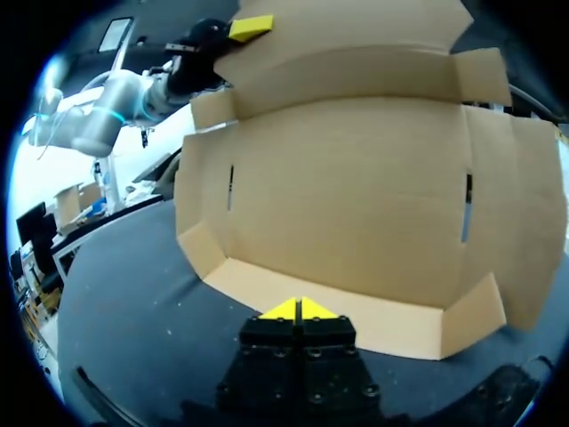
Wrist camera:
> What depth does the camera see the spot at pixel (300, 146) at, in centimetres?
12.8 cm
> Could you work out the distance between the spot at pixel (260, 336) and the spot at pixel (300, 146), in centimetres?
12.3 cm
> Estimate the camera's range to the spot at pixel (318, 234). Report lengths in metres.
0.130 m
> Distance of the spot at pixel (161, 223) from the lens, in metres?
0.324 m
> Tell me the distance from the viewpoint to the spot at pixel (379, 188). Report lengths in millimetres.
104 mm
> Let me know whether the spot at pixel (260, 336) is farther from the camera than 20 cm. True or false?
false
